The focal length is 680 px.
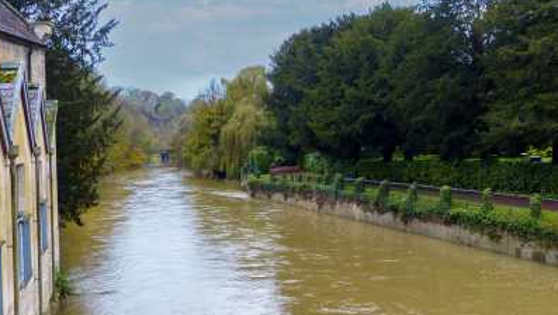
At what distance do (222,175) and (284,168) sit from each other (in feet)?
45.7

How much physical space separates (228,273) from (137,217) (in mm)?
15693

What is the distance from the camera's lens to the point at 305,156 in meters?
53.8

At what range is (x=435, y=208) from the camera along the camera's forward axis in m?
27.5

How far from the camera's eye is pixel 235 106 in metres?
64.6

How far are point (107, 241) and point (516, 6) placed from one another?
1831 centimetres

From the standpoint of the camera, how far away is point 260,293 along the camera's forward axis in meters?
17.4

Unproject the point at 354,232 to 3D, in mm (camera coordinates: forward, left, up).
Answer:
(29981, -3347, -3317)

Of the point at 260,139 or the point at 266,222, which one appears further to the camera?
the point at 260,139

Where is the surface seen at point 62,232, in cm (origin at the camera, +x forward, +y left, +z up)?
(2764, 877, -305)

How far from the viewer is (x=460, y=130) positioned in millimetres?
33797

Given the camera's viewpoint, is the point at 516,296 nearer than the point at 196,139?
Yes

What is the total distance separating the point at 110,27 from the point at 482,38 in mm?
18060

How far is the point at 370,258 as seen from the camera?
76.0ft

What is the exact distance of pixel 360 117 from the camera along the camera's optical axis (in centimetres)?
4063

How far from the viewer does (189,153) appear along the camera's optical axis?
245 feet

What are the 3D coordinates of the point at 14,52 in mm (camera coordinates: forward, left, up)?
(15510, 5930, 2343)

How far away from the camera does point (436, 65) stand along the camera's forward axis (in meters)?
34.6

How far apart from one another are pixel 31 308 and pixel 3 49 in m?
6.52

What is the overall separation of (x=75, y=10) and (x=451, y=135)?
1865cm

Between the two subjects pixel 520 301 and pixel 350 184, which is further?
pixel 350 184

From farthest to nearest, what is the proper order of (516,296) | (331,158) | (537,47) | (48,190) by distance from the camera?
(331,158), (537,47), (516,296), (48,190)

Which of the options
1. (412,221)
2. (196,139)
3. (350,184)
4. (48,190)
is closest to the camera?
(48,190)
